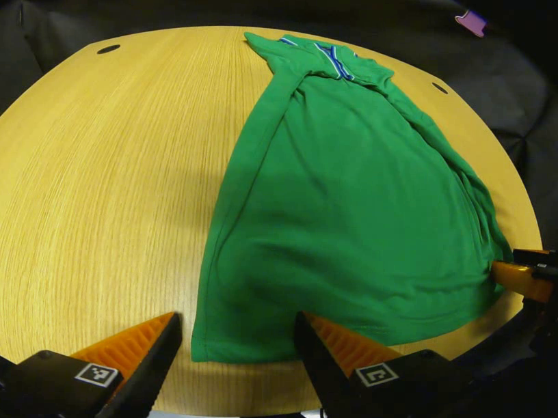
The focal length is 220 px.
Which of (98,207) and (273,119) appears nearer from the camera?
(98,207)

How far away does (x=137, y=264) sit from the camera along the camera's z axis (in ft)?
0.387

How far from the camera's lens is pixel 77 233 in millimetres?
110

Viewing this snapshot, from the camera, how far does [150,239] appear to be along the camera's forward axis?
126 millimetres

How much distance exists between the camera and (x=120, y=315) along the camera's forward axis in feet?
0.333

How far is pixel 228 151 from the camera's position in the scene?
0.537ft

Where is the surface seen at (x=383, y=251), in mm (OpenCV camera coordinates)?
(81, 35, 150)

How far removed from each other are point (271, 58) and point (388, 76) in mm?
206

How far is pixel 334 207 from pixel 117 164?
0.175m

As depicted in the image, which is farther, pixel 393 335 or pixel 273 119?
pixel 273 119

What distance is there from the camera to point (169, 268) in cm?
12.3

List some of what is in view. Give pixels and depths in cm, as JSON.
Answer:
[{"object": "wooden table", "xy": [76, 191], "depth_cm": 12.0}, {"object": "green shirt", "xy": [343, 198], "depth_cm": 16.2}]

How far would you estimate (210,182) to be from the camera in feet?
0.493

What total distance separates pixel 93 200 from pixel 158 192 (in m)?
0.057

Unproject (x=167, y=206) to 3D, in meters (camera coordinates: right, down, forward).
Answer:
(-0.076, -0.002, 0.137)

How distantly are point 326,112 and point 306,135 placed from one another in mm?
50

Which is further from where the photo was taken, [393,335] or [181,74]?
[181,74]

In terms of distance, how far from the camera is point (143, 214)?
0.429 ft
